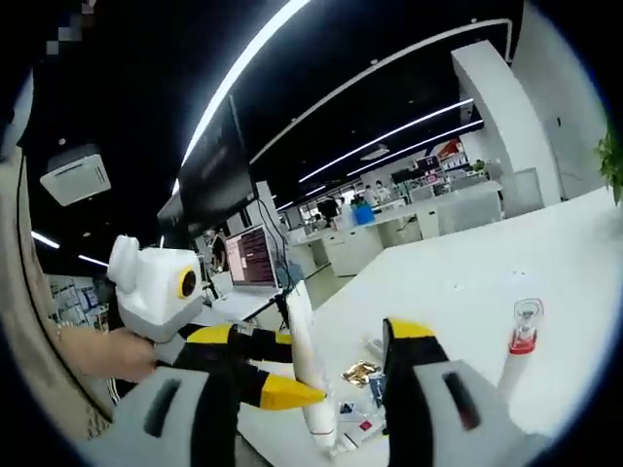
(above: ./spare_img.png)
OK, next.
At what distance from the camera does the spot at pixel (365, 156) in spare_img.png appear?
Looks like 5.06 meters.
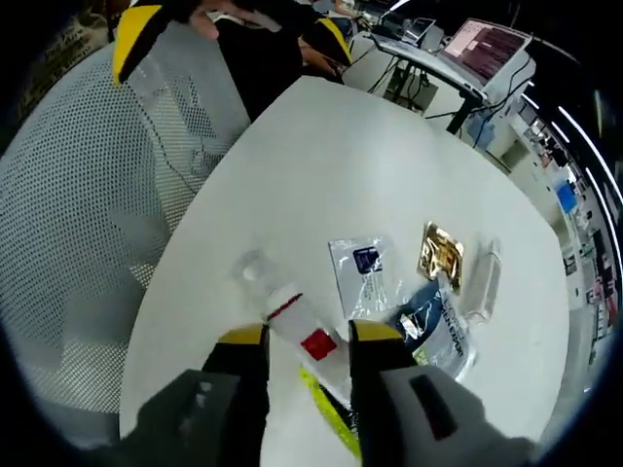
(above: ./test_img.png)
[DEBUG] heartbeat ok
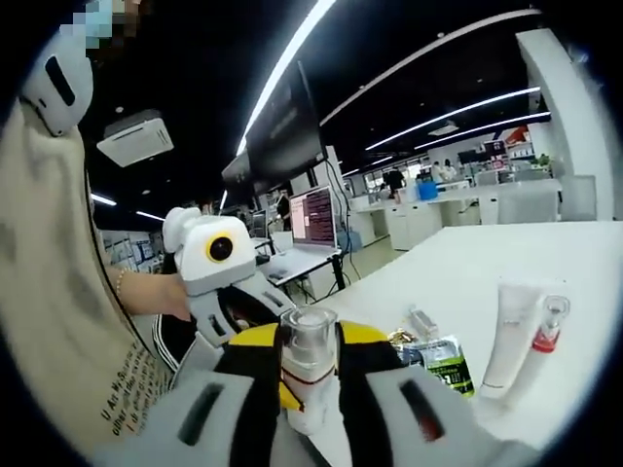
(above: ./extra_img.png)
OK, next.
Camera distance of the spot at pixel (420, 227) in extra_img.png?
I'd say 2.57 meters.
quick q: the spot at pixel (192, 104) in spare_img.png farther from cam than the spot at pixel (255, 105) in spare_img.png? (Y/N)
N
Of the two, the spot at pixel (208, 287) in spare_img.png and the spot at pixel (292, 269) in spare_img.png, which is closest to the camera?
The spot at pixel (208, 287) in spare_img.png is closest.
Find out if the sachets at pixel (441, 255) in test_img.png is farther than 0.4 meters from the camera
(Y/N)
N
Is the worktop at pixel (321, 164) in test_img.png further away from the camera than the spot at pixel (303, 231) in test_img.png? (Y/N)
Y
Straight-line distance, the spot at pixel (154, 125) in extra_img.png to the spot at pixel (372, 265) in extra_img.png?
Estimated: 3.48 meters.
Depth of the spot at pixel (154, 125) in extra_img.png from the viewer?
1.66 meters or so.
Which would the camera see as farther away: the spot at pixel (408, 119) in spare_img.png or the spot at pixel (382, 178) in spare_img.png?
That would be the spot at pixel (382, 178) in spare_img.png.
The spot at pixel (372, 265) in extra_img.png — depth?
The depth is 2.83 meters.
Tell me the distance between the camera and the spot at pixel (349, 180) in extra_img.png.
It's about 5.40 meters away.
